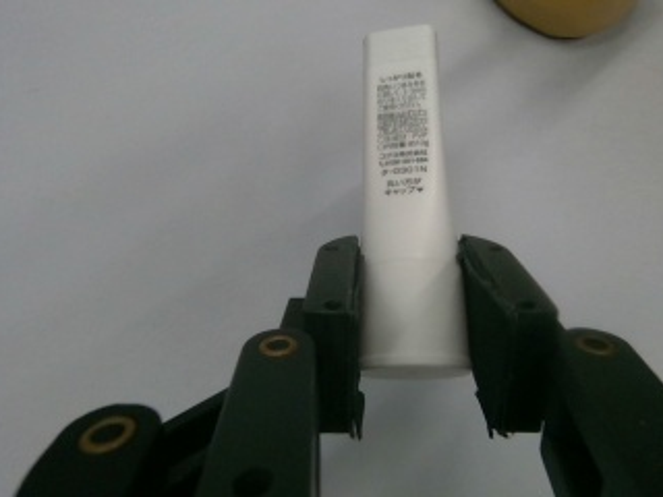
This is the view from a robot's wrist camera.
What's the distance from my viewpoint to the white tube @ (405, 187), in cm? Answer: Looks like 8.6 centimeters.
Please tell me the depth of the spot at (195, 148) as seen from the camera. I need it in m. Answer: I'd say 0.174 meters.
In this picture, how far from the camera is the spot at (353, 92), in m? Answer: Approximately 0.184 meters.
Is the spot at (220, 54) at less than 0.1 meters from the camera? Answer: no
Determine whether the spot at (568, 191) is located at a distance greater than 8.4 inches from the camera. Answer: no
